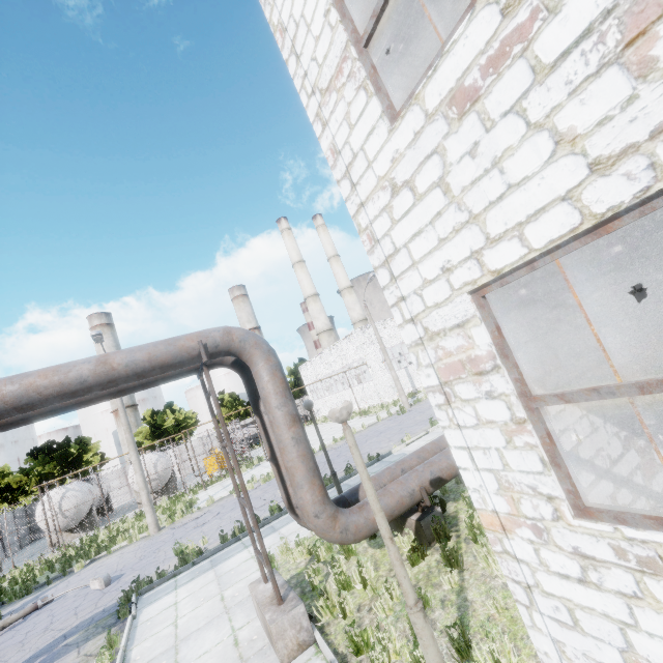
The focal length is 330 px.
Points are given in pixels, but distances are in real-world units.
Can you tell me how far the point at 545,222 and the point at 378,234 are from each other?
1.88 metres

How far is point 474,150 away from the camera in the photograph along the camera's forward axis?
8.95ft

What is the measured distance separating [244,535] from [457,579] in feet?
26.8

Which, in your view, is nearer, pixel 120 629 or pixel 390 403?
pixel 120 629

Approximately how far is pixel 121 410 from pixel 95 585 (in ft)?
27.0

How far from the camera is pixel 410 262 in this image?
11.9 ft

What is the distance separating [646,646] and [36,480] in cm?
4971

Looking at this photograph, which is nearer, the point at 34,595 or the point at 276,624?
the point at 276,624

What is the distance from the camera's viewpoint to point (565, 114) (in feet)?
7.10

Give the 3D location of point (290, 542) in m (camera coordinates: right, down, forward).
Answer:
(-1.14, 5.87, 9.23)

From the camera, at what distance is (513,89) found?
2381 millimetres

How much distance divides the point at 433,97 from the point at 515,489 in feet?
12.2

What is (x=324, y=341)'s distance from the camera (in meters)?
52.3

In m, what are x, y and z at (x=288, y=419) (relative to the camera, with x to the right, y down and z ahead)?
(-0.79, 1.60, 6.05)

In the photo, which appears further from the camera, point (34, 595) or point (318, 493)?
point (34, 595)

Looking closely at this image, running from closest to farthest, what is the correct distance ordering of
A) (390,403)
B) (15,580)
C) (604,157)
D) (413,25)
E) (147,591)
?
(604,157) < (413,25) < (147,591) < (15,580) < (390,403)

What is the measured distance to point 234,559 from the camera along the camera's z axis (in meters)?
9.52

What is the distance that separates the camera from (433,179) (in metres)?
3.13

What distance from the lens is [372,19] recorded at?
3.31 metres

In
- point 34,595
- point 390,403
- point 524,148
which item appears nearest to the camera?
point 524,148

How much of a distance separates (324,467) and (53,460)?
120ft

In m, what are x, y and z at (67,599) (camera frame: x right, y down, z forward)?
(-9.38, 9.53, 11.80)

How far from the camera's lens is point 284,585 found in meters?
5.91
